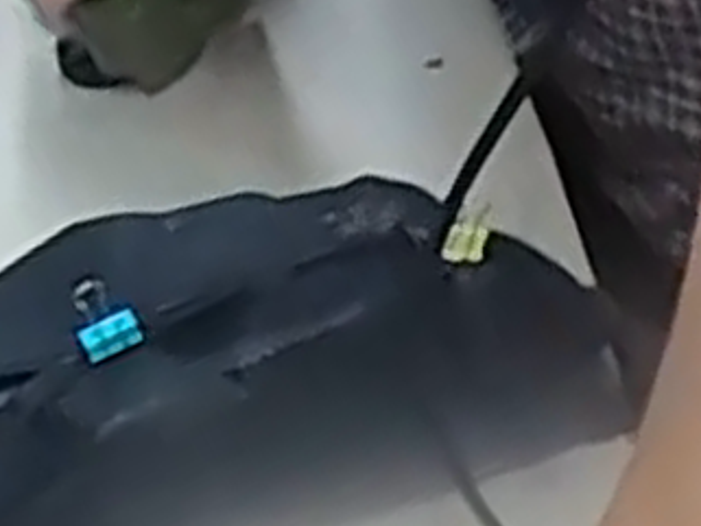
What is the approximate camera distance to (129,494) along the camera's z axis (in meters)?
0.609

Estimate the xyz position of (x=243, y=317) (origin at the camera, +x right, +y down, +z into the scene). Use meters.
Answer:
(-0.038, 0.020, 0.609)

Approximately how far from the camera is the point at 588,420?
2.139 feet

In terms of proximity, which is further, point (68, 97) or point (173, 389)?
point (68, 97)

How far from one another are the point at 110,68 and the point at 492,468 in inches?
11.84

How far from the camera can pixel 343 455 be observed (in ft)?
2.048

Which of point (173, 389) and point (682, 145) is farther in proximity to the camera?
point (682, 145)

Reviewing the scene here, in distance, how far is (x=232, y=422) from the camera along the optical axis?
0.605 meters

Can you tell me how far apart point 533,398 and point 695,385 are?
314 millimetres

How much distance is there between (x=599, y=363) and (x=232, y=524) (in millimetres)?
155

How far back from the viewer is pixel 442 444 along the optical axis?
637 mm

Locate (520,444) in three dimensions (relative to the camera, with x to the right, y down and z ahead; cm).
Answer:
(6.6, 7.0, 64.6)

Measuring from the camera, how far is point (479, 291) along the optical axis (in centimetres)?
63.3

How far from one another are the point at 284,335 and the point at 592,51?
11.36 inches

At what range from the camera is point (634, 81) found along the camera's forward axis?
82.4 cm

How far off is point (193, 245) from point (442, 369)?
108 mm

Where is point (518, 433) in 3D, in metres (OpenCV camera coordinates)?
(0.065, 0.066, 0.645)

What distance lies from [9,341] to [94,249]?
5.1cm

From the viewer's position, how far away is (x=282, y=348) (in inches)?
24.00

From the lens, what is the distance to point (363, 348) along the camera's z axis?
2.028ft
